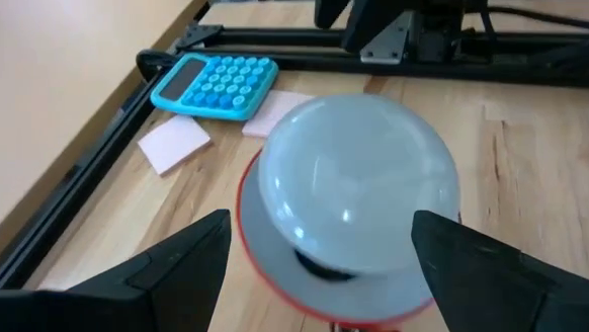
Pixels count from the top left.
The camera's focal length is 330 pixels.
(1) Depth to the spot at pixel (205, 176), please.
Solution: 38.2 cm
(2) i need the depth for the spot at pixel (214, 265)
Solution: 8.8 cm
(3) What's the z-distance of the spot at pixel (268, 323) from the camera?
Solution: 27.4 cm
